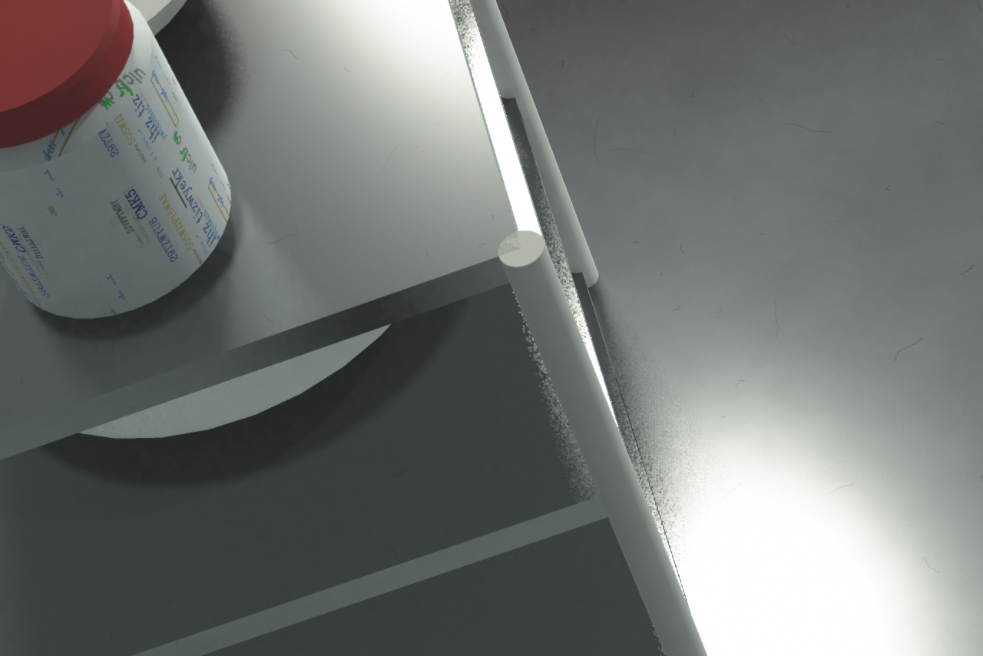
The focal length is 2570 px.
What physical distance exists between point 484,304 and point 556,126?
471 millimetres

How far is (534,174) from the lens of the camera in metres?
1.224

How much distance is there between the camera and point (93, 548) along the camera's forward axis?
97.3cm

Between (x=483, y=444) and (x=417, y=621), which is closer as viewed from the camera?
(x=483, y=444)

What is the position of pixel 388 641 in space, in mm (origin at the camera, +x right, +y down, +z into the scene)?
(-43, 132, 1077)

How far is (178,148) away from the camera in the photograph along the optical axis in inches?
32.43

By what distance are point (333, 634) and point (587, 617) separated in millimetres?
111

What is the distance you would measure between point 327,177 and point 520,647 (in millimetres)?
272

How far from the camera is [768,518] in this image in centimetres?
124.7

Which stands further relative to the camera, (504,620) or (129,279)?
(504,620)

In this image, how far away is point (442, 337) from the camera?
0.991 meters

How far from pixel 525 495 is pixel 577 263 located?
17.13 inches

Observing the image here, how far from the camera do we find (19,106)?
2.552 ft

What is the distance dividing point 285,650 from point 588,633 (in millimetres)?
133

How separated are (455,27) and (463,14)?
21.0cm

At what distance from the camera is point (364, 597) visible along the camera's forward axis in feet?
3.079

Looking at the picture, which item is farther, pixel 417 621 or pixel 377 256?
pixel 417 621

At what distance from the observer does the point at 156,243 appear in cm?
83.0

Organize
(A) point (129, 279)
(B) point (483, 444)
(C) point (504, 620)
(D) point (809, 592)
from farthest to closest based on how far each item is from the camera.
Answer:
(D) point (809, 592) > (C) point (504, 620) > (B) point (483, 444) > (A) point (129, 279)

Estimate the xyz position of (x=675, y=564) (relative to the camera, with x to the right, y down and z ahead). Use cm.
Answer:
(8.9, 11.4, 124.1)

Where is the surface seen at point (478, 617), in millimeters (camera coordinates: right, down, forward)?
(-5, 121, 1072)

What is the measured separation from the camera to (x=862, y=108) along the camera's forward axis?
139.8cm

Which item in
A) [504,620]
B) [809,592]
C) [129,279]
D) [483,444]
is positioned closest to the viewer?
[129,279]
